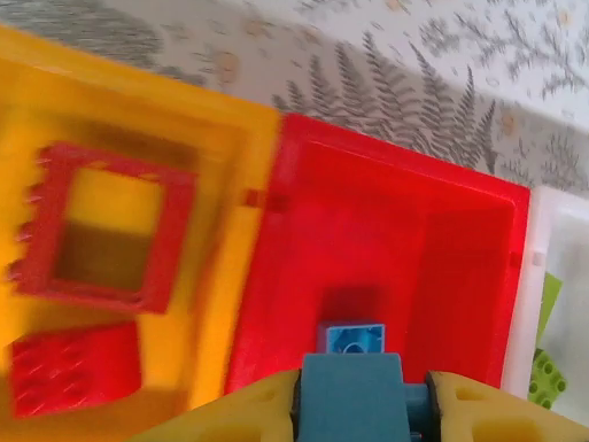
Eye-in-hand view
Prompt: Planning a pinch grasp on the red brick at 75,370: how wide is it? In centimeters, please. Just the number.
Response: 3.4

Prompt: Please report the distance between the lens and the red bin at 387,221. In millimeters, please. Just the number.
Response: 263

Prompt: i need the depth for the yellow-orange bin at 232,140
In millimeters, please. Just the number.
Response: 172

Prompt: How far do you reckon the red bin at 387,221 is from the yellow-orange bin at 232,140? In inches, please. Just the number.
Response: 4.6

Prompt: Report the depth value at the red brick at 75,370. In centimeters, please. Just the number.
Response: 18.9

